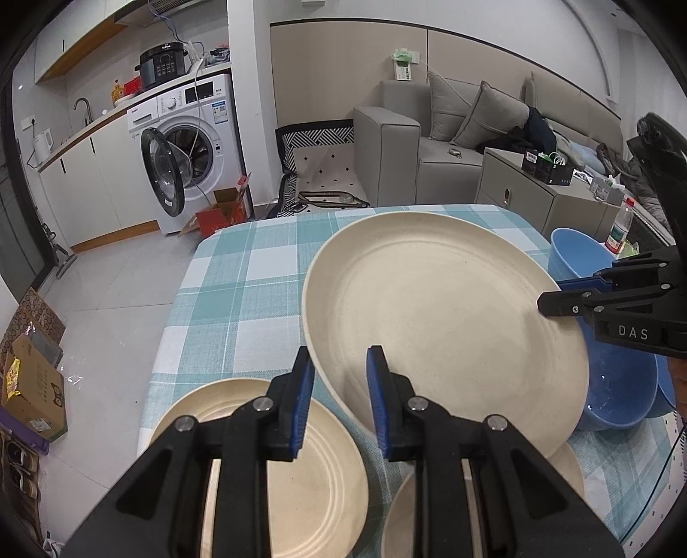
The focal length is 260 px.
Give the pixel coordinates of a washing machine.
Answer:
(189, 155)

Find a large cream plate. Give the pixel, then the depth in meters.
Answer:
[442,318], 0.162 meters

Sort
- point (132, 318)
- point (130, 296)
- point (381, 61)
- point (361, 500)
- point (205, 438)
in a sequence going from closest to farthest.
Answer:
point (205, 438), point (361, 500), point (132, 318), point (130, 296), point (381, 61)

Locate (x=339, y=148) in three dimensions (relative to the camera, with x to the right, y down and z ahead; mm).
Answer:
(-11, -964, 1677)

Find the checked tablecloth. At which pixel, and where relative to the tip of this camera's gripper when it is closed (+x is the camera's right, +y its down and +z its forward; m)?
(241,301), offset (-0.134, -0.014, 0.204)

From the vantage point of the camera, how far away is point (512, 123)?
1067mm

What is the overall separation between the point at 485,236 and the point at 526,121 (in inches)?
63.81

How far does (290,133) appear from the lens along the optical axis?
5.082 ft

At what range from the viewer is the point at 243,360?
268 millimetres

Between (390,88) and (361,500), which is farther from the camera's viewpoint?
(390,88)

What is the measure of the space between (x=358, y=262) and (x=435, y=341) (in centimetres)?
7.4

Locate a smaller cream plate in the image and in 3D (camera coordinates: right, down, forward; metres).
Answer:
[301, 472], at (-0.034, 0.158, 0.180)

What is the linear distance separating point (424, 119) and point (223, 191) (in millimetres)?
1326

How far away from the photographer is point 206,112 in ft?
3.068

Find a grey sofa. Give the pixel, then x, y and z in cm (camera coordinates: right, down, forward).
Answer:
(447, 151), at (56.4, -71.2, 118.8)

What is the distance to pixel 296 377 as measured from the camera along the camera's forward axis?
0.309 feet

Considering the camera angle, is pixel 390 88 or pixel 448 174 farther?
pixel 390 88

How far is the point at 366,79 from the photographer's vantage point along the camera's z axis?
1343 millimetres

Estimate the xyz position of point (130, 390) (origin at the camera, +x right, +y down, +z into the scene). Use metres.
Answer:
(-0.755, 0.376, 0.660)

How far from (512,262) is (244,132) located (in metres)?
1.323

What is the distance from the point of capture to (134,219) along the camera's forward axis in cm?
134.2

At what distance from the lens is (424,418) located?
7.0 centimetres
